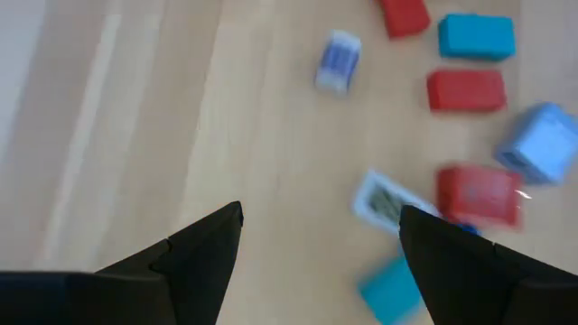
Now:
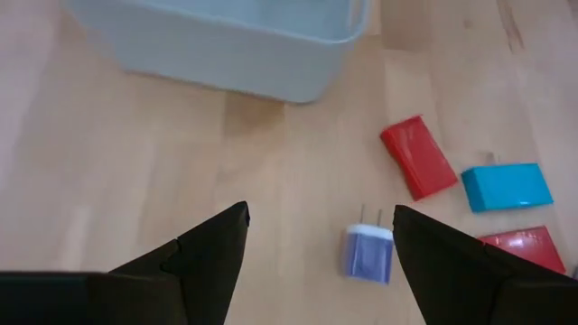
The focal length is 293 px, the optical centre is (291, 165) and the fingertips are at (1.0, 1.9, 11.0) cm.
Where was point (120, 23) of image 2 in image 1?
out of view
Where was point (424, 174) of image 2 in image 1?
[400, 12]
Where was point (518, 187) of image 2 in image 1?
[487, 36]
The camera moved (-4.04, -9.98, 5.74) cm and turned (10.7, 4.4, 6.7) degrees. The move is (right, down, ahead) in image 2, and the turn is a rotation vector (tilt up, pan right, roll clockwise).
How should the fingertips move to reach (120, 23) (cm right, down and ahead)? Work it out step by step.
Same point in image 1: out of view, so can't triangulate
Estimated depth: about 17.8 cm
Right of the camera: about -10.5 cm
Down from the camera: about -8.8 cm
Offset = (right, down, depth) - fingertips = (-10.5, -8.8, 17.8) - (1.0, 1.9, 11.0) = (-11.5, -10.7, 6.8) cm
Between the fingers? no
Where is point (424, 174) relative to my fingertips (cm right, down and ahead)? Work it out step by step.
Same point in image 1: (400, 12)
Lens distortion: small
With the camera's turn undone = (400, 12) rotated by (-10.7, -4.4, -6.7) degrees = (354, 70)
Shift in y = 70 - 174 = -104 px
Pixels from centre = 70 - 165 = -95 px
Depth = (focal length * move down - pixels from centre * move ahead) / shift = (293 * (-9.98) - (-95) * 5.74) / (-104) = (-2924.14 - (-545.3)) / (-104) = -2378.84 / (-104) = 22.9 cm
Right of the camera = (x - centre x) * depth / focal length = (424 - 291) * 22.9 / 293 = 10.4 cm
Down from the camera = (y - centre y) * depth / focal length = (174 - 165) * 22.9 / 293 = 0.7 cm
Offset = (right, down, depth) - fingertips = (10.4, 0.7, 22.9) - (1.0, 1.9, 11.0) = (9.4, -1.2, 11.9) cm
Between the fingers? no
